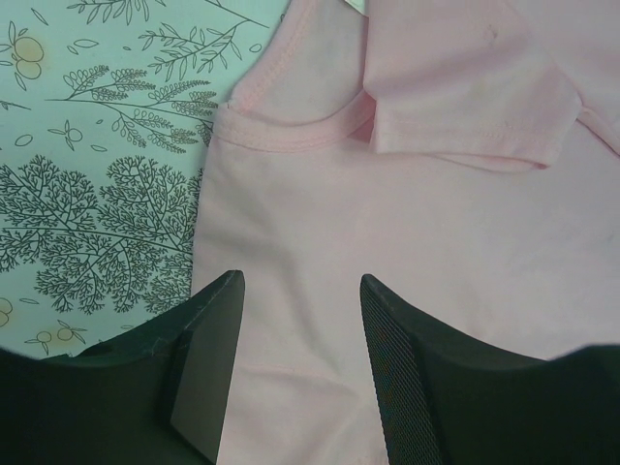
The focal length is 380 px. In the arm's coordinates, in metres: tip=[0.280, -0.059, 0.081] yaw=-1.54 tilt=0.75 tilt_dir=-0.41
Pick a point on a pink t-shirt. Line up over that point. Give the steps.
Pink t-shirt: pixel (354, 139)
Where the gripper would land: (256, 245)
Error right in the image ≈ 0.057 m
Error up in the image ≈ 0.057 m
Image right, in the arm's axes = (cos(yaw), sin(yaw)) = (cos(-1.54), sin(-1.54)) = (0.031, -1.000)
Image up, in the arm's axes = (-sin(yaw), cos(yaw)) = (1.000, 0.031)
Move = error right × image right + error up × image up = 0.057 × (0.031, -1.000) + 0.057 × (1.000, 0.031) = (0.059, -0.055) m
Target = tip + move = (0.280, -0.059) + (0.059, -0.055) = (0.339, -0.114) m
Length of the move = √(0.059² + (-0.055)²) = 0.081 m
Lined up before moving (within 0.02 m)? 0.081 ≥ 0.02, so no
